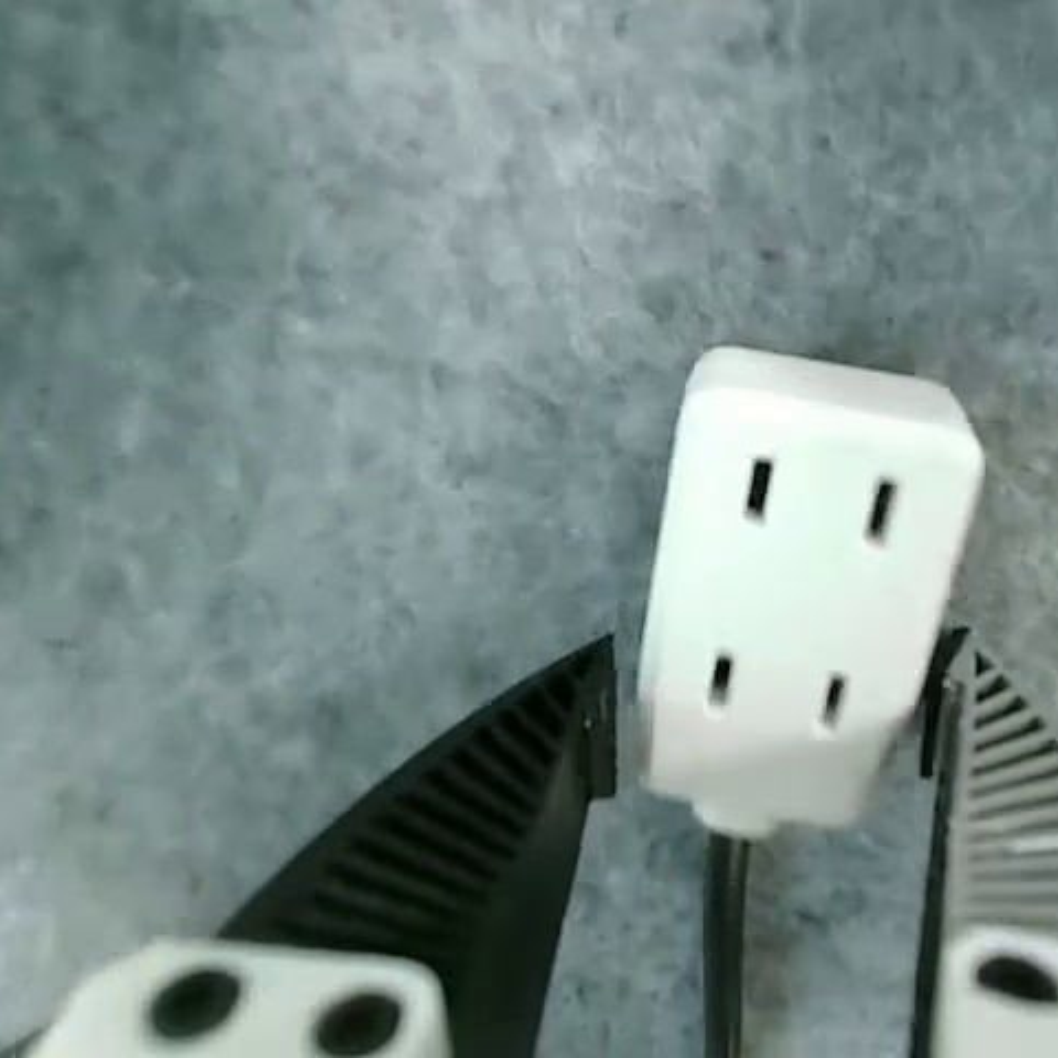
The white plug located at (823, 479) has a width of 1.2 inches.
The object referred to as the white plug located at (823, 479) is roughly 2.2 inches long.
